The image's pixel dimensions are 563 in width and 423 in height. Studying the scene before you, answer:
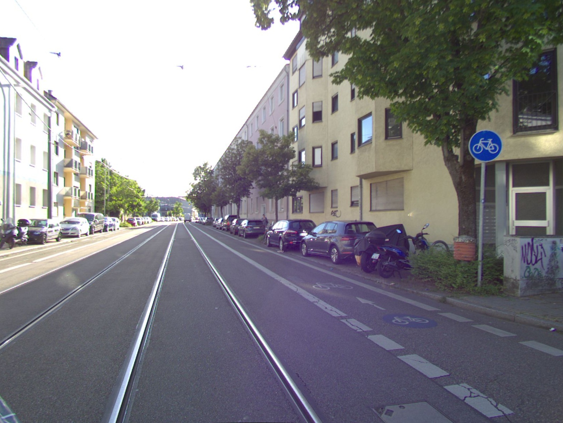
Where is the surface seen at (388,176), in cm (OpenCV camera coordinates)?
(454, -145, 1535)

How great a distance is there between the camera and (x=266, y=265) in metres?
11.5

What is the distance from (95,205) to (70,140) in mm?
21089

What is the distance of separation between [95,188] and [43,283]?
4842 centimetres

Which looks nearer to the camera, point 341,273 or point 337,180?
point 341,273

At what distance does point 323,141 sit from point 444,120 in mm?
13999

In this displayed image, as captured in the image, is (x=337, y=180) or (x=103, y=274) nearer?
(x=103, y=274)

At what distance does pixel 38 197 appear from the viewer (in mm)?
27086

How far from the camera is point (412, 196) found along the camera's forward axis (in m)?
13.8

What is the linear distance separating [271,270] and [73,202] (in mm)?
34919

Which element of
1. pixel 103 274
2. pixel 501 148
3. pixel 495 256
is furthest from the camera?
pixel 103 274

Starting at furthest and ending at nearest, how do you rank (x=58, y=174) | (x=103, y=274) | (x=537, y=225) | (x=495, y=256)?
1. (x=58, y=174)
2. (x=537, y=225)
3. (x=103, y=274)
4. (x=495, y=256)

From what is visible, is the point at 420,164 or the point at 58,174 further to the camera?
the point at 58,174

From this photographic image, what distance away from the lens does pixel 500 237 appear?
10.3m

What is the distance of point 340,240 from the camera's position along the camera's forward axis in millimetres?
11620

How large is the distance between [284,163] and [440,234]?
1116cm

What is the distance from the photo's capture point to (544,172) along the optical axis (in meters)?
11.5

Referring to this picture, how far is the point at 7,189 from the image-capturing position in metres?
22.1

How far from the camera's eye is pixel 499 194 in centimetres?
1193

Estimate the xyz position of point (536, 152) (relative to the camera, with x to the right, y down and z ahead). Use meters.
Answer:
(6.65, -1.50, 9.66)

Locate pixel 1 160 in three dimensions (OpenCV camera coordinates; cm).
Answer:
(-1794, -318, 2132)

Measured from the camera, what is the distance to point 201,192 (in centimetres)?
6967

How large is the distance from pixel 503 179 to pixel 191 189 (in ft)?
242
